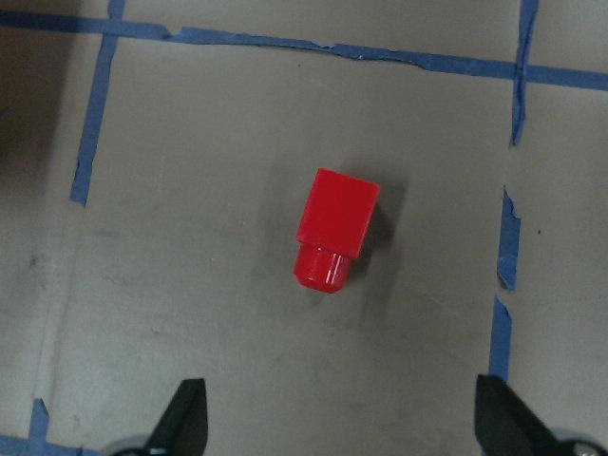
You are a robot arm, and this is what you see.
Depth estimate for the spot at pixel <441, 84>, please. 24.6 cm
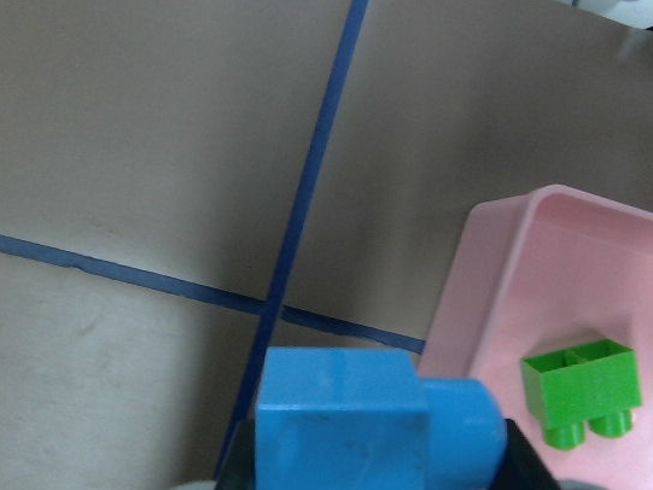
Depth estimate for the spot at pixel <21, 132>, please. 33.6 cm
